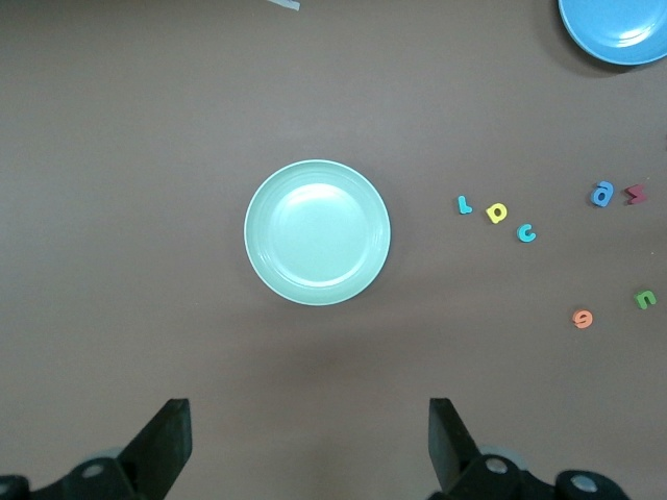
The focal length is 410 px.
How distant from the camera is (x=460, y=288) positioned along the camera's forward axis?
1.908ft

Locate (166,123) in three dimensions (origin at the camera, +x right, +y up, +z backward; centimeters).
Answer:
(-23.4, 18.0, -55.1)

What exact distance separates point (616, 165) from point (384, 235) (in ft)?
1.125

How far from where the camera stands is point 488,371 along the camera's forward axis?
59.7 cm

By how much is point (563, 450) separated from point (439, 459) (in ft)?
2.037

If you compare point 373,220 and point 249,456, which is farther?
point 249,456

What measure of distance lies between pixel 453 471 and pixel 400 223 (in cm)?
46.8

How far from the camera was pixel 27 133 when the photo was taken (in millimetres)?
552

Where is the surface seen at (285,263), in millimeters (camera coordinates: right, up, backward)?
(-72, -12, -567)

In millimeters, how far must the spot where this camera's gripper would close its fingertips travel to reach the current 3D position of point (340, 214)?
414

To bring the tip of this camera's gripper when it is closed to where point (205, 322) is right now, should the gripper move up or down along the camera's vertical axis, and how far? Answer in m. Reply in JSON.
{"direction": "down", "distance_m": 0.036}

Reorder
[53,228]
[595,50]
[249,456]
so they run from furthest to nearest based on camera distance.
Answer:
[249,456]
[53,228]
[595,50]

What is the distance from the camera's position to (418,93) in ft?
1.796

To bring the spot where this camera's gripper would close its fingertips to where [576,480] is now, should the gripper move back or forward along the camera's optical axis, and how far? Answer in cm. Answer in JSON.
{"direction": "back", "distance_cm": 6.8}

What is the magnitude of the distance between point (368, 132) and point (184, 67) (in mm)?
263

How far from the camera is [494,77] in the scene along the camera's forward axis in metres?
0.545

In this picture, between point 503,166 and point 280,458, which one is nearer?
point 503,166

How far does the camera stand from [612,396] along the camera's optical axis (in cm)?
60.3

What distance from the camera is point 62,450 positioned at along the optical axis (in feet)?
2.002

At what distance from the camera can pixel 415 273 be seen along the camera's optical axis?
579 mm

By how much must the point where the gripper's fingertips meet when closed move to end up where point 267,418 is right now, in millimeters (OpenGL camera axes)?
(-94, -184, -440)

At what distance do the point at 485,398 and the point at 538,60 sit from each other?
19.09 inches

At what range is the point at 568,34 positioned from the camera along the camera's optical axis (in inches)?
21.21

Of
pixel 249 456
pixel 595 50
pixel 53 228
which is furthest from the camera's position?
pixel 249 456

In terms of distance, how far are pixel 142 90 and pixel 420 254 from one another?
44.6cm

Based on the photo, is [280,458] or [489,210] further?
[280,458]

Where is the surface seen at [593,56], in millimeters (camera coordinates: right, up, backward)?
(348, 268, -543)
